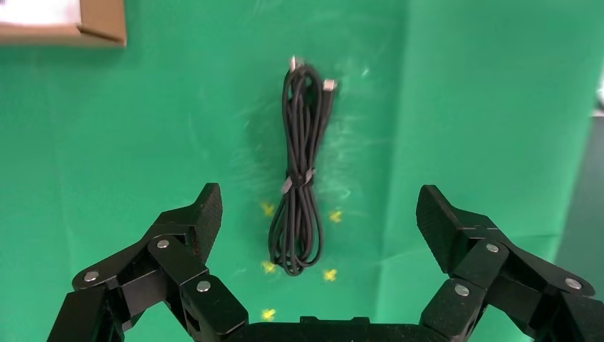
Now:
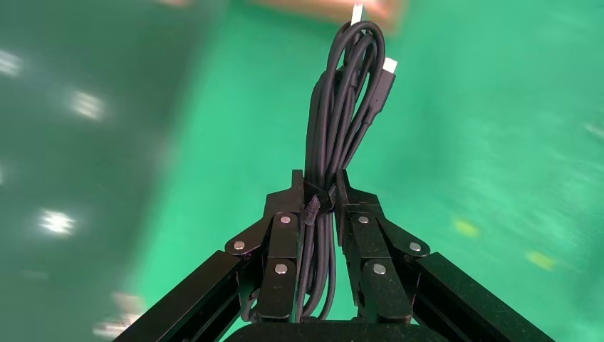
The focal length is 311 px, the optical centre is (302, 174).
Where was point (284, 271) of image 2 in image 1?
on the gripper
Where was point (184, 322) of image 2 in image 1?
on the gripper
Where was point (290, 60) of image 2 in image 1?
[29, 102]
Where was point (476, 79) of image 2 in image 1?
[206, 72]
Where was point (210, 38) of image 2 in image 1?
out of view
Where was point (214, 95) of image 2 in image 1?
out of view
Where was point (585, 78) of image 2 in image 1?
[290, 46]
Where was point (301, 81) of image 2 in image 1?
[51, 121]
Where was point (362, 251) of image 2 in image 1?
on the gripper
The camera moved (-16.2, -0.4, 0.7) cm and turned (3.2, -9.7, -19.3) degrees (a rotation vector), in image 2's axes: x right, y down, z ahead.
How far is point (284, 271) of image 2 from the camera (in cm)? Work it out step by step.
Match in image 1: it moves with the camera, so can't triangulate
Estimated depth ≈ 9.4 cm
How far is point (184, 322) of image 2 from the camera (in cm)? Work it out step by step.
Match in image 1: it moves with the camera, so can't triangulate
Estimated depth ≈ 8.1 cm
